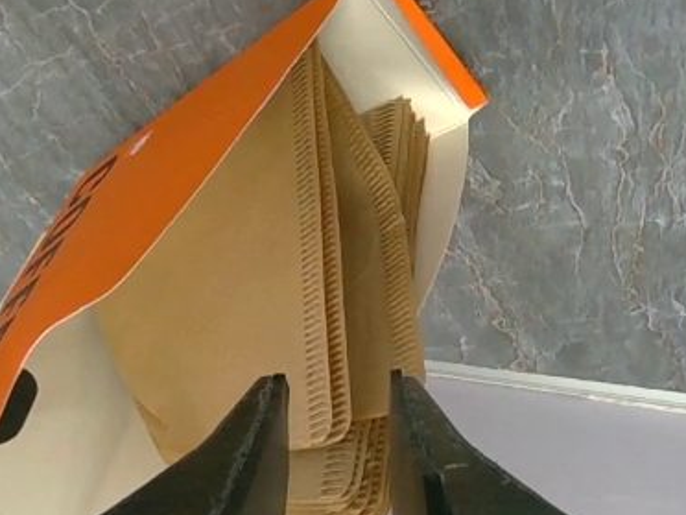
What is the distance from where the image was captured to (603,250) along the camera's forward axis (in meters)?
0.245

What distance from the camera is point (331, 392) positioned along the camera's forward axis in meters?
0.171

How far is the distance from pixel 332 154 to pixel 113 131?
99 mm

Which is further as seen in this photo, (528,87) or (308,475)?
(528,87)

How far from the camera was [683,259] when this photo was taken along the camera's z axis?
0.240 metres

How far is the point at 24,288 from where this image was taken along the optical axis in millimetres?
225

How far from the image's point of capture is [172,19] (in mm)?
230

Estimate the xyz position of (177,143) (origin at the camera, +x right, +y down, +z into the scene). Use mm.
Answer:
(-41, -28, 198)

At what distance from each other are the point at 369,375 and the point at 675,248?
0.381 ft

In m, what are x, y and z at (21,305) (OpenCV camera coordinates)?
(-0.084, 0.013, 0.209)

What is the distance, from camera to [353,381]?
0.575 feet

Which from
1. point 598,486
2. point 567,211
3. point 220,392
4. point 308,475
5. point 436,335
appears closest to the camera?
point 308,475

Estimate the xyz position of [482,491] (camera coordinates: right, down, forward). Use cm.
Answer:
(1.6, 2.6, 8.8)

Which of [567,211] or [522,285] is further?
[522,285]

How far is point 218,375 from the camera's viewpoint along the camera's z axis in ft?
0.647

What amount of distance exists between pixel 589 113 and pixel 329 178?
0.075 meters

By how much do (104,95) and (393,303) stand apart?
13.0 cm

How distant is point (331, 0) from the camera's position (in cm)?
20.0

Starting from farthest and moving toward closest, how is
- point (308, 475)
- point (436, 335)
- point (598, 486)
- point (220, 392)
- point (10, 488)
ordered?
point (598, 486) → point (436, 335) → point (10, 488) → point (220, 392) → point (308, 475)

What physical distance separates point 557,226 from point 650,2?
74 millimetres

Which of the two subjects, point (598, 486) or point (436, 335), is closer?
point (436, 335)

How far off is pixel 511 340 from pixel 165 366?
13.0 centimetres

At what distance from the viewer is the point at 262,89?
0.185 meters
